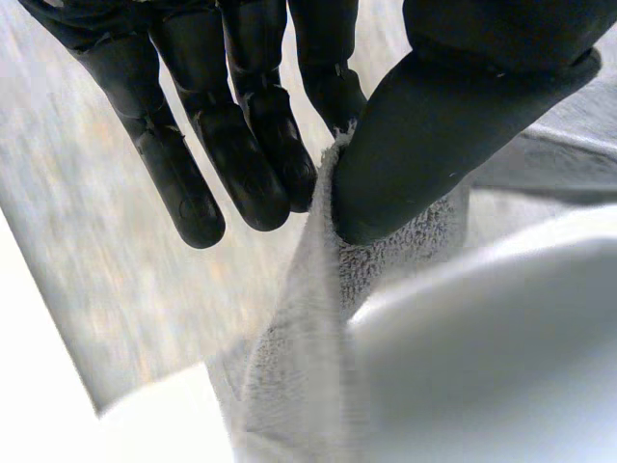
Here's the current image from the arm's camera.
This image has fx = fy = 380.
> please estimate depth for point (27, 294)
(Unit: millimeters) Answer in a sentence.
The z-distance from the camera to point (27, 294) is 538 millimeters.
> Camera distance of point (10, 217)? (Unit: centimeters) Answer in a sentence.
From where the picture was taken, point (10, 217) is about 56.1 centimeters away.
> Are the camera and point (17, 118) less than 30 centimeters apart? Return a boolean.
false
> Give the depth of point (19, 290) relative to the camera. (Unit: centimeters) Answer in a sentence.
The camera is separated from point (19, 290) by 52.6 centimeters.
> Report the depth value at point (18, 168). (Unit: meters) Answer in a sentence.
Point (18, 168) appears at a camera distance of 0.557 meters.
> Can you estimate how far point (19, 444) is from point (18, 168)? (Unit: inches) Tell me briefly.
Straight-line distance, point (18, 168) to point (19, 444): 14.8 inches.
